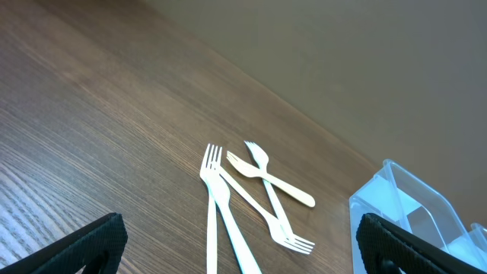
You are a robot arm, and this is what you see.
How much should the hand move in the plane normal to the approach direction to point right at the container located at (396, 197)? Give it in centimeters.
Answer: Move 20.6cm to the right and 14.5cm down.
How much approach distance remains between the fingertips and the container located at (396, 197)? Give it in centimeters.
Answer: 19.0cm along the approach axis.
